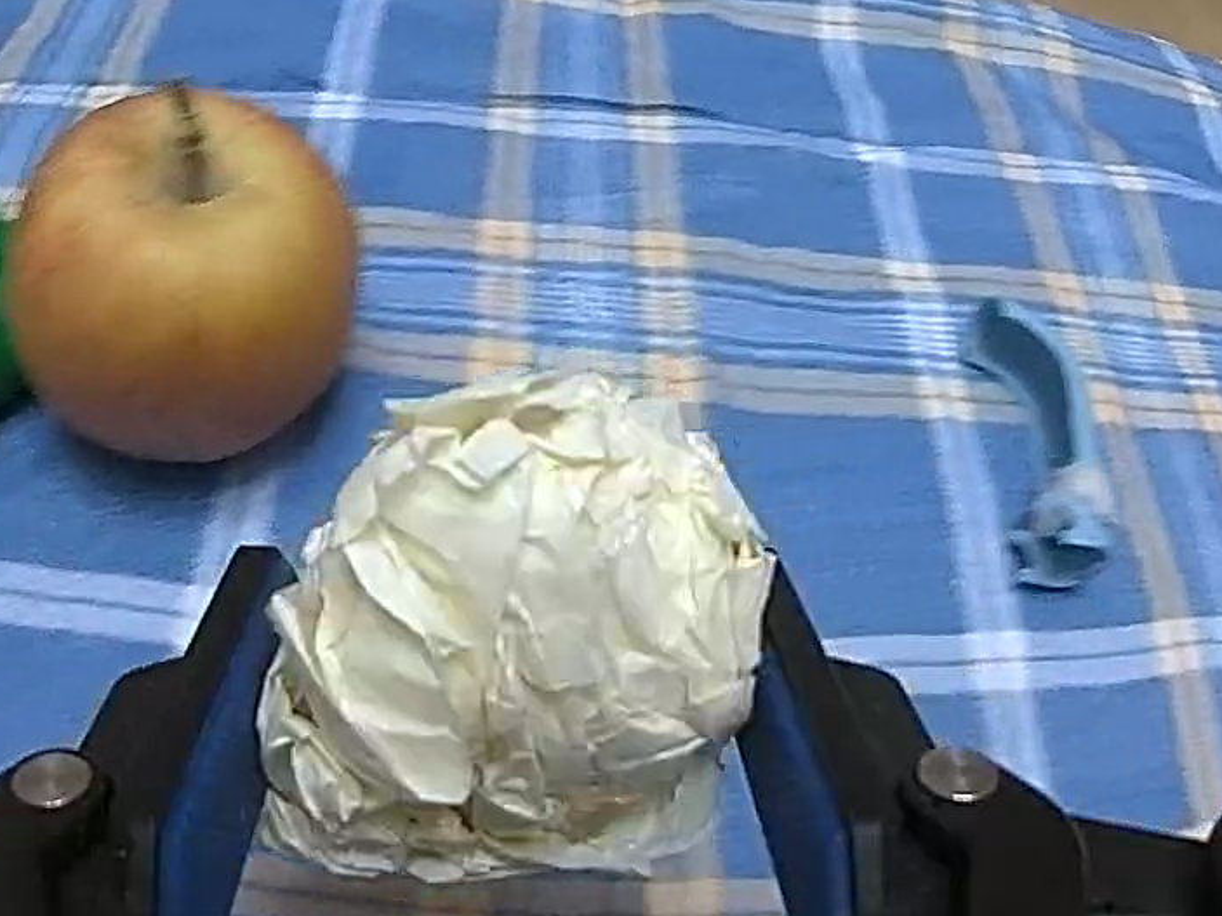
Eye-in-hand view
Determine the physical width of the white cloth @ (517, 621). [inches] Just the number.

1.8

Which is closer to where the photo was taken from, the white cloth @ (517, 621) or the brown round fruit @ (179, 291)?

white cloth

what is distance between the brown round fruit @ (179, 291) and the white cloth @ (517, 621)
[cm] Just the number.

10.2

